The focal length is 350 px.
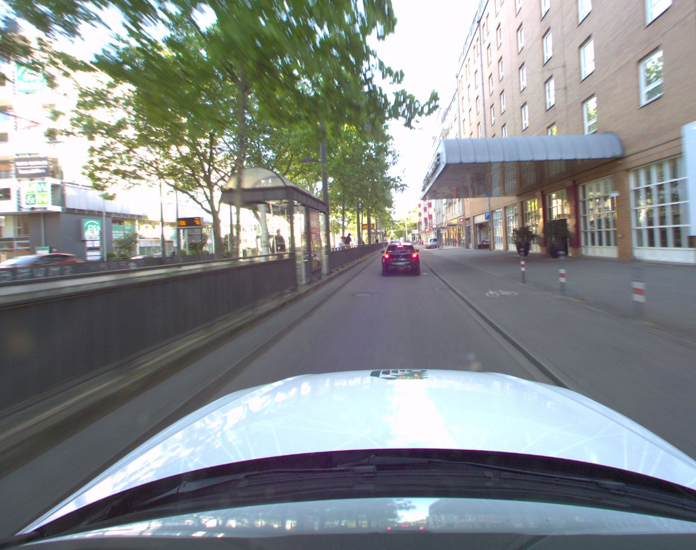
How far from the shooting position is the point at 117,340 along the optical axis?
3.51 meters

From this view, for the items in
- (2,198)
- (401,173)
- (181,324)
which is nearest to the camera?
(181,324)

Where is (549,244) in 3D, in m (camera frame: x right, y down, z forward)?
(10.62, -1.52, 16.78)

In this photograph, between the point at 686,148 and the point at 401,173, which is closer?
the point at 686,148

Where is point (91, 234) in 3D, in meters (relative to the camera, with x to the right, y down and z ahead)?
(-26.79, -4.53, 40.66)

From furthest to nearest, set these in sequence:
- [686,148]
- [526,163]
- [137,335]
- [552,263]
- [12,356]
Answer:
[552,263] → [526,163] → [686,148] → [137,335] → [12,356]

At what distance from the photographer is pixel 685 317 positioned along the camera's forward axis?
5.00 metres

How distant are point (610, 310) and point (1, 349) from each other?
7840mm

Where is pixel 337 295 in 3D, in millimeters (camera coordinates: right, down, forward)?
(-227, 572, 10476)

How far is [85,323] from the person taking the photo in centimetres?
323

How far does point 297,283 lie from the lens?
29.6ft

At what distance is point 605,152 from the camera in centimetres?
1243

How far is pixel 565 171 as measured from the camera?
14940 mm

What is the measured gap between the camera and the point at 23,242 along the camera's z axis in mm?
45814

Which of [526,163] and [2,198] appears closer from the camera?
[526,163]

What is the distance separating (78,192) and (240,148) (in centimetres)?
5060

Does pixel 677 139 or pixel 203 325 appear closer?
pixel 203 325

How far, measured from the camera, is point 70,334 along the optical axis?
3098 millimetres

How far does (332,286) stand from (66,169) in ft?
160

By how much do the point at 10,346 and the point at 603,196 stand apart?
1876cm

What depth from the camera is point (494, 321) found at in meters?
6.19

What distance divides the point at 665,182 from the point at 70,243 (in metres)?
56.4

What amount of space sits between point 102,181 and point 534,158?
28.6m
